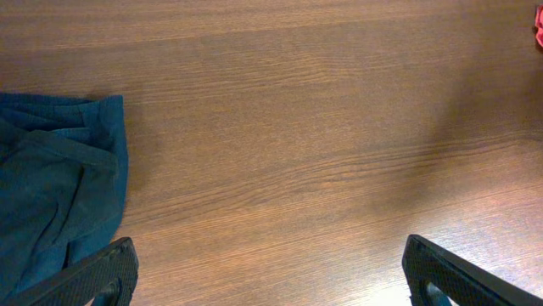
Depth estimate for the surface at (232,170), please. 395 mm
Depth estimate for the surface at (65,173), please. 296 mm
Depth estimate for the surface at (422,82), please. 485 mm
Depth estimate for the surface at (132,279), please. 93 mm
